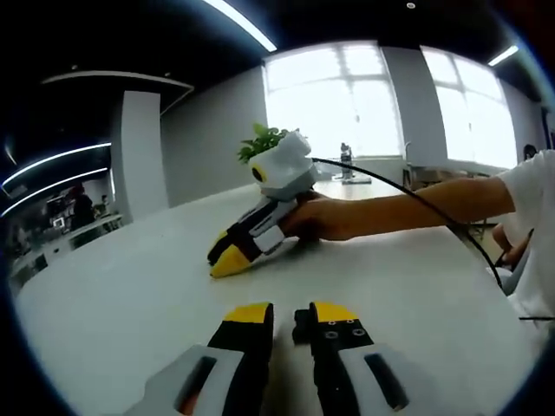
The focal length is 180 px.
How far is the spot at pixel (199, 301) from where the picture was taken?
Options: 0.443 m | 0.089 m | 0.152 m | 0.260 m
0.152 m

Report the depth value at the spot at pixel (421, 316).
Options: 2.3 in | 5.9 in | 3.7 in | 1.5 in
3.7 in

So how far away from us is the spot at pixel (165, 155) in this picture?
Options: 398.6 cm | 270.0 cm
270.0 cm

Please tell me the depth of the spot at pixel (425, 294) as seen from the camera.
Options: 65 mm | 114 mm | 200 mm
114 mm

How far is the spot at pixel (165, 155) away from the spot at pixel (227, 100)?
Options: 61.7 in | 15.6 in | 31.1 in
61.7 in

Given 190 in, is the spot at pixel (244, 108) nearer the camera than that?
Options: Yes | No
Yes

